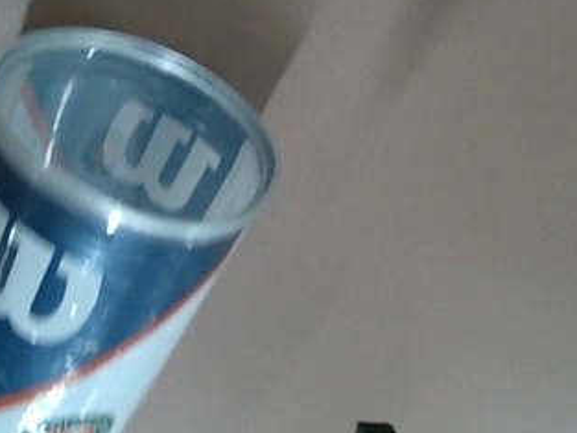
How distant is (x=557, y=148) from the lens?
0.242 meters

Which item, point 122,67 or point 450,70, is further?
point 450,70

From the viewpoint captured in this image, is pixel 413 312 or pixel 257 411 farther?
pixel 257 411

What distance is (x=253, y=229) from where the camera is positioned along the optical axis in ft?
0.817

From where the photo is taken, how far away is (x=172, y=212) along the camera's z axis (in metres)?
0.221

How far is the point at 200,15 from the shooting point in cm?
19.5

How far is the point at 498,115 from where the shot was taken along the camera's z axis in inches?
9.07

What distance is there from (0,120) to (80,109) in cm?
5.6

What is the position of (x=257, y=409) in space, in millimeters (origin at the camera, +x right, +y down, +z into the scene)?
(-15, 85, 319)

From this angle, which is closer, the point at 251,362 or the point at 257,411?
the point at 251,362

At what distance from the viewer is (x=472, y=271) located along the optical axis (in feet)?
0.905

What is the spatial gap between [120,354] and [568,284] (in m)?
0.183

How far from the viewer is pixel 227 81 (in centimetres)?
21.0

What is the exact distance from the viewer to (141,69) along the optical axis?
19.6cm

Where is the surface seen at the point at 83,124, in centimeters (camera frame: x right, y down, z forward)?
(-6.1, -2.7, 20.6)
